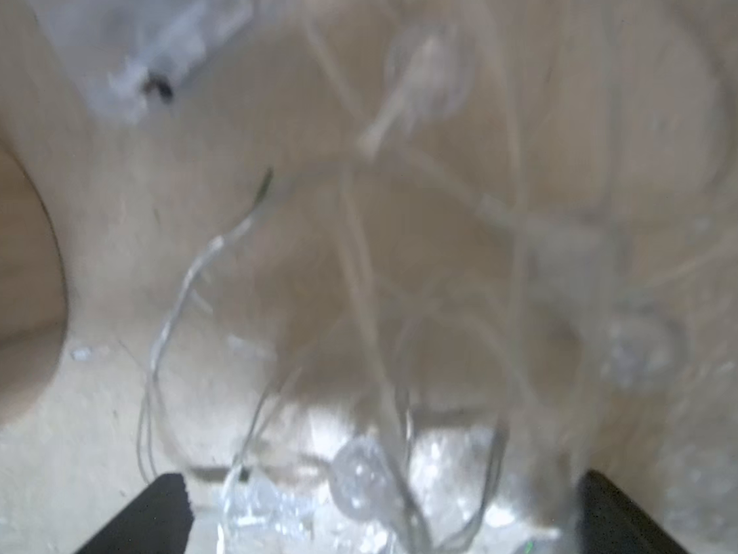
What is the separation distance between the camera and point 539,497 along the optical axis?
0.106 m

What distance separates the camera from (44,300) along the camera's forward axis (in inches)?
4.70

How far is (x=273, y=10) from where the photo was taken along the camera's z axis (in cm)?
9.8

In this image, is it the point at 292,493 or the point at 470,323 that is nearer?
the point at 470,323

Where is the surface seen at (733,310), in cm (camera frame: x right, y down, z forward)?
(7.3, 0.6, 8.7)

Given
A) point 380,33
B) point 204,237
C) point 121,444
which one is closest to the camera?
point 380,33

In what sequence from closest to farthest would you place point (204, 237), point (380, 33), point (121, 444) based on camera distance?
point (380, 33), point (204, 237), point (121, 444)

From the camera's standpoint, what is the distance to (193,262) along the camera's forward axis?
0.117 m

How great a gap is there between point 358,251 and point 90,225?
0.251 ft

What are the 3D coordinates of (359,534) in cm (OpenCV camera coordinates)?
(-0.2, 6.3, 12.1)

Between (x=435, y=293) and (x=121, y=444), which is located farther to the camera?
(x=121, y=444)

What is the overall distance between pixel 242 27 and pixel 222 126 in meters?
0.022

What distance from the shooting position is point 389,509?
0.117 meters

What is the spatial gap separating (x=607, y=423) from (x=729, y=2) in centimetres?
8.1

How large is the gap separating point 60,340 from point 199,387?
43mm

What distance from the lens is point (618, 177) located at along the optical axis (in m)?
0.087

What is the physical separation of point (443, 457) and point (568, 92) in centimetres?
8.2

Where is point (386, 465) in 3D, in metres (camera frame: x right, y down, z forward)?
(0.005, 0.044, 0.114)

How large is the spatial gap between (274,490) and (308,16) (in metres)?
0.113

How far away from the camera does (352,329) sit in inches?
4.30

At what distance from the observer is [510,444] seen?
0.105 metres

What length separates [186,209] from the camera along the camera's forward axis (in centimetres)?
11.4

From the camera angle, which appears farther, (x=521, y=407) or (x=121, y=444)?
(x=121, y=444)
